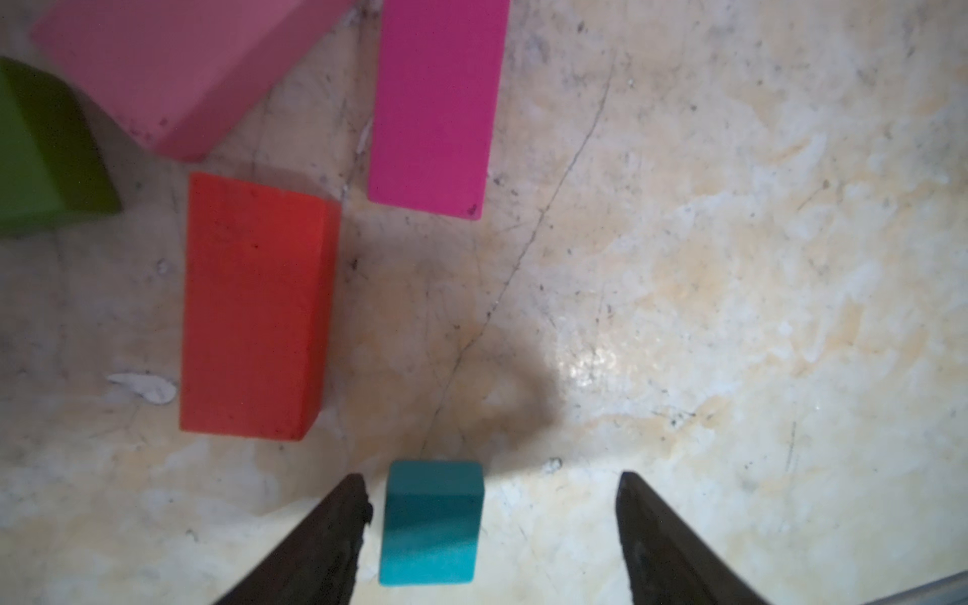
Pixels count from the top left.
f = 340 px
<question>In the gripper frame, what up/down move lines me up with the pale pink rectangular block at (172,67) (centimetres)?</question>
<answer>9.6cm up.</answer>
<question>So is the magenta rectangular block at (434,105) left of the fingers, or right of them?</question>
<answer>Left.</answer>
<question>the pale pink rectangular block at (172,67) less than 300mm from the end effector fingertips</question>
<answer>Yep.</answer>
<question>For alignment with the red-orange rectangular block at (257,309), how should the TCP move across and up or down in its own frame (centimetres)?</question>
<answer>5.6cm left, 4.9cm up.</answer>
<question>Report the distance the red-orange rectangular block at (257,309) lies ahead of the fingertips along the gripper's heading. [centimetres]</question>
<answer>1.0cm.</answer>
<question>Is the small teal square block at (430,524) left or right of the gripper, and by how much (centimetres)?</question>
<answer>1.7cm left.</answer>
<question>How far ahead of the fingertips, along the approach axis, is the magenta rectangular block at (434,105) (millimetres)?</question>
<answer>29mm.</answer>
